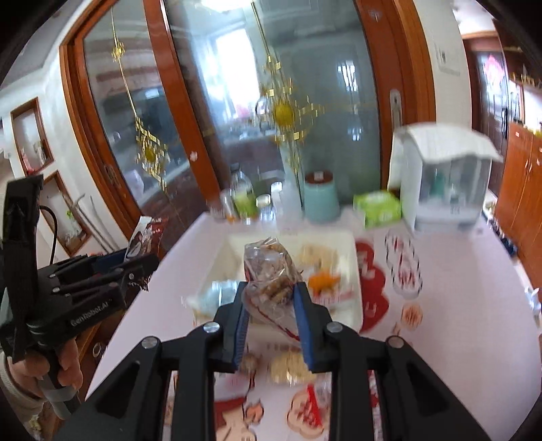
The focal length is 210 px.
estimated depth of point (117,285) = 4 inches
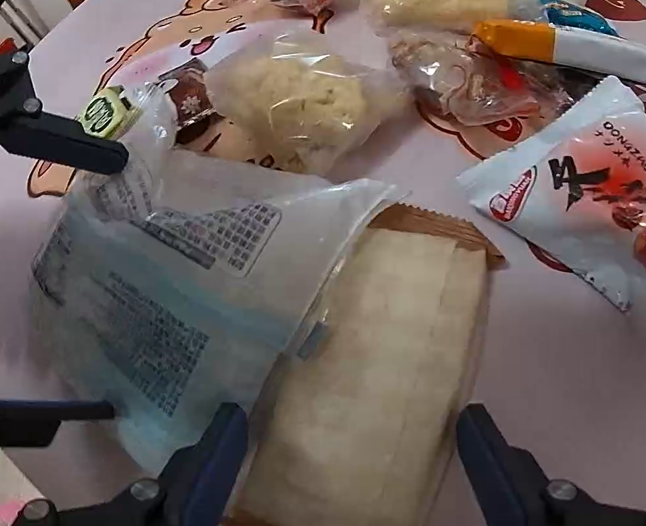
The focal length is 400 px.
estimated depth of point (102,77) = 10 inches
